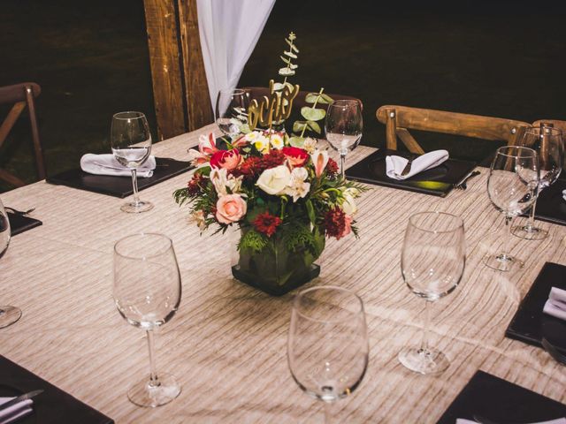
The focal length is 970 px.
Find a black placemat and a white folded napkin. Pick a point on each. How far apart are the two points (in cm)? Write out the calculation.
Black placemat: at (119, 182), depth ≈ 211.3 cm
White folded napkin: at (114, 166), depth ≈ 216.1 cm
Difference in the image plane ≈ 4.2 cm
Depth difference = 216.1 - 211.3 = 4.8 cm
Total distance = sqrt(difference in the image plane^2 + depth difference^2) = sqrt(4.2^2 + 4.8^2) = 6.4 cm
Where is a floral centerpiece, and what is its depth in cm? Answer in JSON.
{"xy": [271, 204], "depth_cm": 156.9}
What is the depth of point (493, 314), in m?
1.58
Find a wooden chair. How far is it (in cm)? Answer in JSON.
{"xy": [445, 126], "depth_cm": 252.1}
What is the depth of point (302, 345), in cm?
122.3
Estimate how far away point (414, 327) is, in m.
1.55
